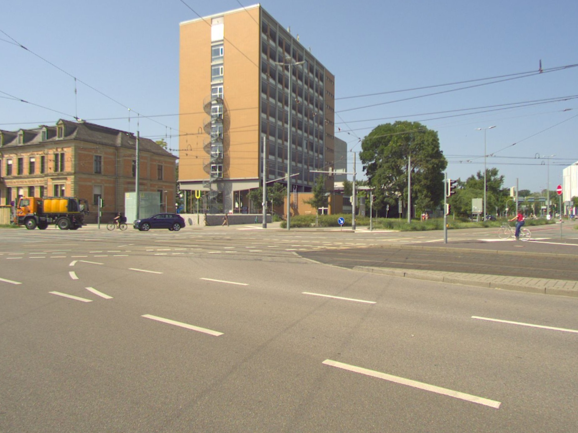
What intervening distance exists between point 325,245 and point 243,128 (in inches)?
2263

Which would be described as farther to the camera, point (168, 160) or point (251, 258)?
point (168, 160)

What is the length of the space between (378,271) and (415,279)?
1.18 metres

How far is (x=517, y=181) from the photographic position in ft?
82.5

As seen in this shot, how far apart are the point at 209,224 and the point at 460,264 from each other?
42.2 meters

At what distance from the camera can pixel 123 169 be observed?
60.5 meters

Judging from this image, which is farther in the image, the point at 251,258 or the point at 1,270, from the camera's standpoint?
the point at 251,258

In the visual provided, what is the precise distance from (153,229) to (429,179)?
57.6 m

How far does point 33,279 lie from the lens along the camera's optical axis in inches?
377

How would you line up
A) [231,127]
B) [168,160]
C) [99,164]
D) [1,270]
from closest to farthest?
[1,270] < [99,164] < [168,160] < [231,127]

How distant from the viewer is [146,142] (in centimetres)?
6927

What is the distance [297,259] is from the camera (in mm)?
14734

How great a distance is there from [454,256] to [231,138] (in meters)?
64.6

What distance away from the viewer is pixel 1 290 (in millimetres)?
8019

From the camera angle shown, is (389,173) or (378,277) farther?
(389,173)

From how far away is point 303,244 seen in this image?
22.4 m

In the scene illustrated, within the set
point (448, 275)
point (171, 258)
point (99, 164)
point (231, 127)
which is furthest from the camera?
point (231, 127)

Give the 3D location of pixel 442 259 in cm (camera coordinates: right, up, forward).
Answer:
(541, -147, 1480)

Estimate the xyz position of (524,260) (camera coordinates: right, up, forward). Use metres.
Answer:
(8.21, -1.49, 14.71)

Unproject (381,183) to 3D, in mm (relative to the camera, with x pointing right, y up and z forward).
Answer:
(17584, 6210, 79262)

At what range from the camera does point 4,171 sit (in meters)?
61.4

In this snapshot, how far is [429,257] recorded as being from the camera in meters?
15.4

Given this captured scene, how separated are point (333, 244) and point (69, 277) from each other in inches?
560
